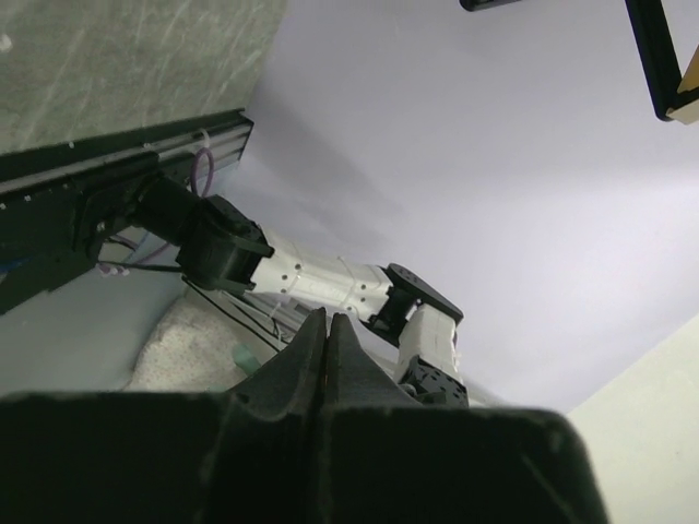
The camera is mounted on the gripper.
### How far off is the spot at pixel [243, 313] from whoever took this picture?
The depth is 83.8 cm.

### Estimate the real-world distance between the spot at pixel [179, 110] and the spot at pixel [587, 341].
Best guess: 75.6 cm.

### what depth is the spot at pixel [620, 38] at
The camera is 57.2 cm from the spot at pixel [620, 38].

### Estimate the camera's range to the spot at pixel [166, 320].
81.6 cm, roughly.

